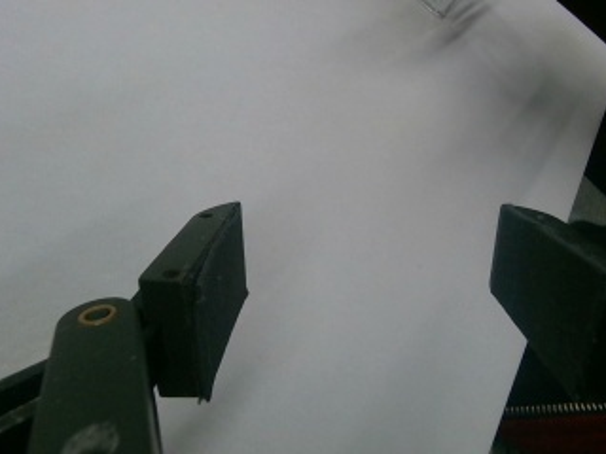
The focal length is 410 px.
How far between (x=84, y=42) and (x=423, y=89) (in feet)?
0.648

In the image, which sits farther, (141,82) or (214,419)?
(141,82)

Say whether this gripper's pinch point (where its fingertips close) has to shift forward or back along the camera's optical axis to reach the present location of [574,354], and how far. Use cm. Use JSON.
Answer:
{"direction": "back", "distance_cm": 3.7}

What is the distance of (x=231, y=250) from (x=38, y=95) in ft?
0.435

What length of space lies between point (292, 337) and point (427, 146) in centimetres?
14.8

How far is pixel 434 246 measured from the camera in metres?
0.210

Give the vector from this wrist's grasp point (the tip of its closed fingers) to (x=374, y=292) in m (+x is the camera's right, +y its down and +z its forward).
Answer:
(0.015, 0.023, 0.072)

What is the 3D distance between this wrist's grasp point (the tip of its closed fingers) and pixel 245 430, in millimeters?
78

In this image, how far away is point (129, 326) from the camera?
0.222 ft

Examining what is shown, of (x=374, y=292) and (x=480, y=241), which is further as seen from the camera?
(x=480, y=241)

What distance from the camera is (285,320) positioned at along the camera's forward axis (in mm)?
163

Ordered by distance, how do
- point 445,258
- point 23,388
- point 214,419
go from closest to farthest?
point 23,388 < point 214,419 < point 445,258

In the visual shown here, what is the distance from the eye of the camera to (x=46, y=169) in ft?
0.520

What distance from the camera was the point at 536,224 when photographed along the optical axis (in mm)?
88

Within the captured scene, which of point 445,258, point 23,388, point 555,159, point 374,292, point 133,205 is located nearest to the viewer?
point 23,388

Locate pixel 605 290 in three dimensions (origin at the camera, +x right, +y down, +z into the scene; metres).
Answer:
(0.052, 0.011, 0.068)

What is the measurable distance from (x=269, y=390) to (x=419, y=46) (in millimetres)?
261

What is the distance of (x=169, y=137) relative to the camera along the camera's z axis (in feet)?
0.602

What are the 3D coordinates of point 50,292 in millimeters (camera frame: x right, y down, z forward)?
(-84, 22, 140)

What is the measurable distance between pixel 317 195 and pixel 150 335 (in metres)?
0.135

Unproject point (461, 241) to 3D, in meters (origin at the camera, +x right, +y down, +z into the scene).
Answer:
(0.086, 0.008, 0.218)

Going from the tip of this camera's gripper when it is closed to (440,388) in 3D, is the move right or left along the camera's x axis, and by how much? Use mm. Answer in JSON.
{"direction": "right", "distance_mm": 42}

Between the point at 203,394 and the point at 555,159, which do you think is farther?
the point at 555,159

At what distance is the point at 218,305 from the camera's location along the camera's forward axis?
85 mm

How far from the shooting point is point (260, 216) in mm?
181

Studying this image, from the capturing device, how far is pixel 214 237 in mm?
86

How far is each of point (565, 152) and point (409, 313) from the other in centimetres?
21.5
